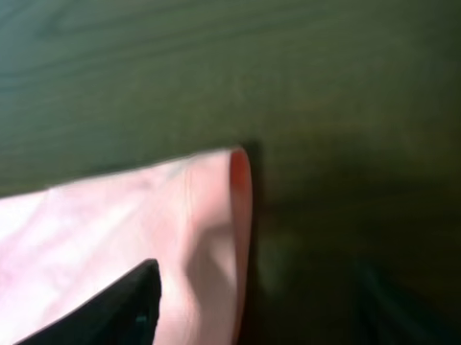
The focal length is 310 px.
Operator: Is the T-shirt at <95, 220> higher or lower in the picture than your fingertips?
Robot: The T-shirt at <95, 220> is higher in the picture.
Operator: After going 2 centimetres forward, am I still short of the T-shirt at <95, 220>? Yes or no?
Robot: Yes
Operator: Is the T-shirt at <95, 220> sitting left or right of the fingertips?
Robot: Pretty sure it's left.
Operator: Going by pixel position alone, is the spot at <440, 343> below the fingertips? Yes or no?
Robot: Yes.
